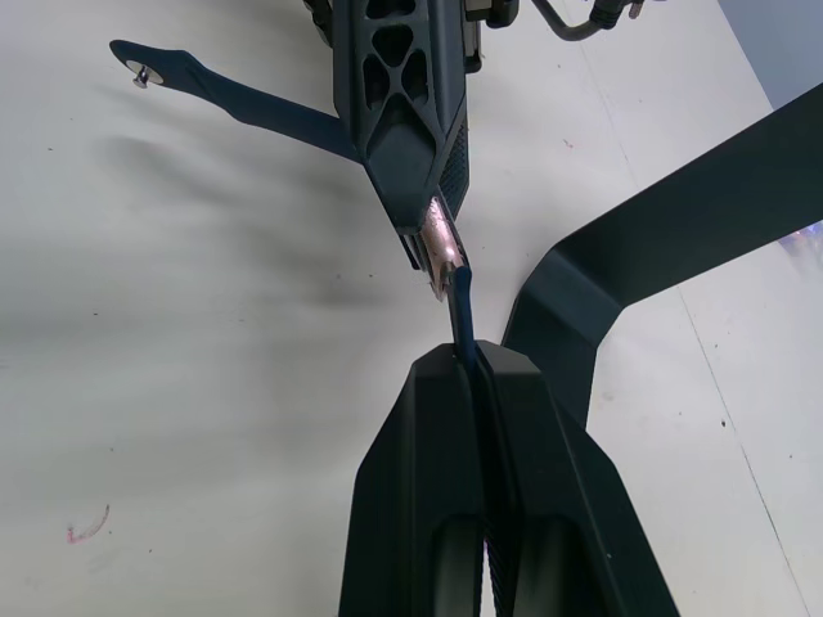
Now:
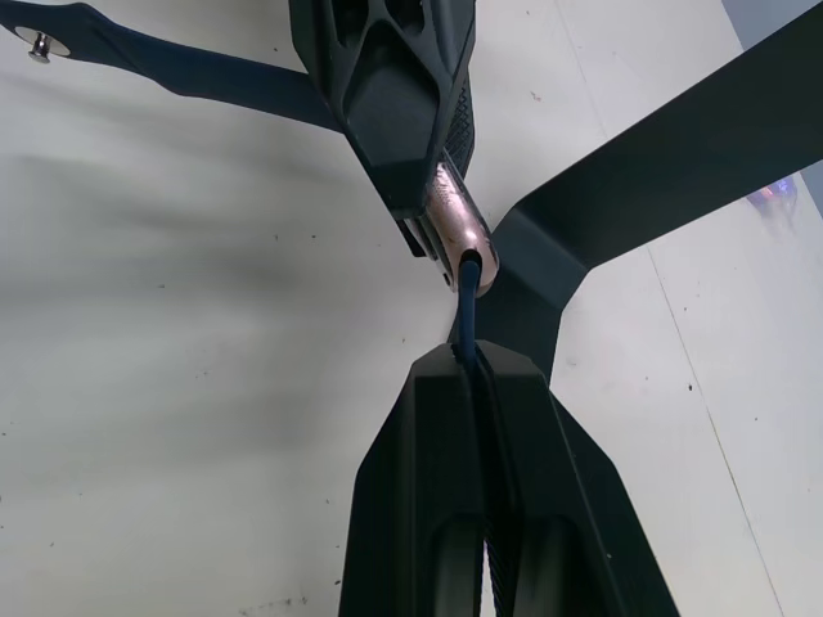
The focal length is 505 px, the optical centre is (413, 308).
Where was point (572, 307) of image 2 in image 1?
[607, 344]
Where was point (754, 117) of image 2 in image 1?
[778, 172]
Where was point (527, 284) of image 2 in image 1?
[565, 321]
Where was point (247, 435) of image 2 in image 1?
[317, 455]
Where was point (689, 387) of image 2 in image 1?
[723, 423]
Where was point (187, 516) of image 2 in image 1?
[265, 526]
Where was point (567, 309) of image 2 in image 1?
[602, 345]
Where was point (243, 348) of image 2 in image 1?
[313, 376]
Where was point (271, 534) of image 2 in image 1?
[338, 546]
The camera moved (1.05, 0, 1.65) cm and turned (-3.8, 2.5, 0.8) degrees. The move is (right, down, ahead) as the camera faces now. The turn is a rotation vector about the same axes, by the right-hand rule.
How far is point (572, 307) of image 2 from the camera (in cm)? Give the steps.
Match in image 1: (607, 344)
Lens distortion: small
Corrected for the turn = (607, 344) rotated by (3.8, -2.5, -0.8) degrees = (582, 308)
Disparity in x = 582 - 572 = 10 px
Pixels from centre = 582 - 413 = 169 px
Depth = (focal length · move right - pixels from centre · move ahead) / disparity = (505 · 1.05 - 169 · 1.65) / 10 = (530.25 - 278.85) / 10 = 251.4 / 10 = 25.1 cm
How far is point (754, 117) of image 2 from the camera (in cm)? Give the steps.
Match in image 1: (778, 172)
Lens distortion: small
Corrected for the turn = (778, 172) rotated by (3.8, -2.5, -0.8) degrees = (750, 135)
Disparity in y = 135 - 117 = 18 px
Pixels from centre = 135 - 308 = -173 px
Depth = (focal length · move down - pixels from centre · move ahead) / disparity = (505 · 0 - (-173) · 1.65) / 18 = (0 - (-285.45)) / 18 = 285.45 / 18 = 15.9 cm
